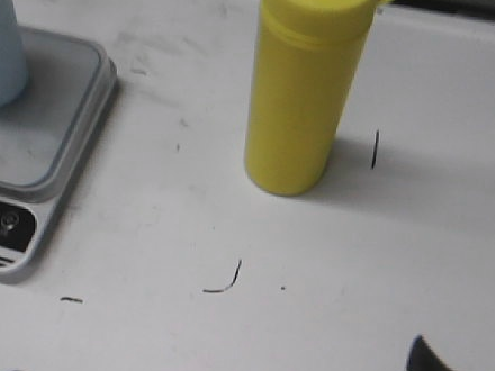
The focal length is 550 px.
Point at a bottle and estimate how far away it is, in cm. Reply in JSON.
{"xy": [311, 38], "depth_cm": 28.5}
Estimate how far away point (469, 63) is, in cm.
49.0
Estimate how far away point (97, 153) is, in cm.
44.0
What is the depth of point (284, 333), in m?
0.374
